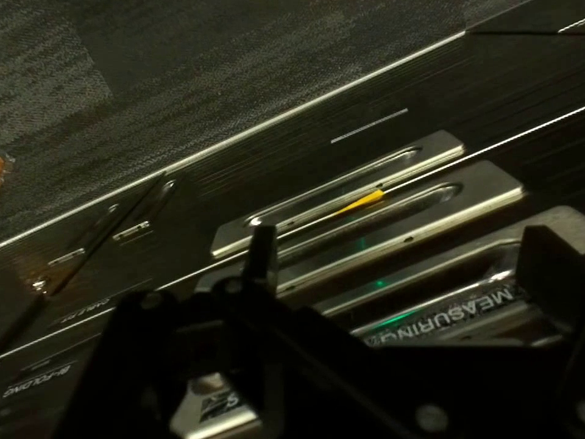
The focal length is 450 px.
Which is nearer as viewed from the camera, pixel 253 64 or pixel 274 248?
pixel 274 248

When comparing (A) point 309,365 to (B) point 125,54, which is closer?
(A) point 309,365

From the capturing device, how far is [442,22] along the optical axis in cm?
87.6

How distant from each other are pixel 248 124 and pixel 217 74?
0.12 metres

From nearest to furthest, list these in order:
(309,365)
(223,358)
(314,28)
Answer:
(309,365) < (223,358) < (314,28)

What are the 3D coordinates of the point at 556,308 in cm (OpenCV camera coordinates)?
(8.1, 2.7, 13.2)

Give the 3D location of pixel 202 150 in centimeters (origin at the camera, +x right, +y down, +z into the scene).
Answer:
(-19.4, -14.8, 98.1)

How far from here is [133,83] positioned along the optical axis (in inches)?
36.89

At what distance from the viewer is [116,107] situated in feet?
3.13

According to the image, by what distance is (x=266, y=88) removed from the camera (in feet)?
3.06

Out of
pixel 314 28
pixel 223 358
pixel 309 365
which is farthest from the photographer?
pixel 314 28

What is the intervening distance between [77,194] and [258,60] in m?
0.50

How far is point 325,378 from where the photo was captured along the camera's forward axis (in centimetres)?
7.9

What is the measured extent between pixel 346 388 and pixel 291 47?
0.91 metres

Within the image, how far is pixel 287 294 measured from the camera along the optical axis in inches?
8.41

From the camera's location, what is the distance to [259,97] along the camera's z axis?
0.94 metres

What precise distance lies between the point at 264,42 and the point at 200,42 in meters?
0.13

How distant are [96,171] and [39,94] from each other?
185 mm

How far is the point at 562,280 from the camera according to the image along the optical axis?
0.423 ft

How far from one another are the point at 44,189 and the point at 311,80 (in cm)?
63.5

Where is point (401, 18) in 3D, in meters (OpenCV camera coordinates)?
(0.217, -0.398, 0.876)

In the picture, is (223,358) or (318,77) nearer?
(223,358)

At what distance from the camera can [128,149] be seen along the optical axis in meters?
0.99
